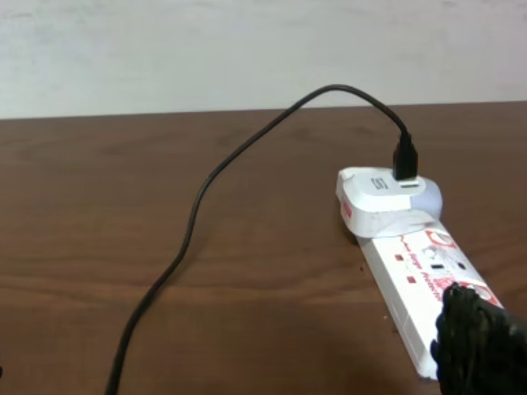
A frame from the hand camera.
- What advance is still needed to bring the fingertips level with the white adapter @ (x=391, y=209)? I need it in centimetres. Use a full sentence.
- The approach-axis offset between the TCP and the white adapter @ (x=391, y=209) is 21.2 centimeters.
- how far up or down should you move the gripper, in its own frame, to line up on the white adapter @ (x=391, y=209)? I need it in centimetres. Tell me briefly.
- Go 8.0 centimeters down.
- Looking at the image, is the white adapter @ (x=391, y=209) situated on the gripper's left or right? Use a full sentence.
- Compared with the jaws, the white adapter @ (x=391, y=209) is off to the right.
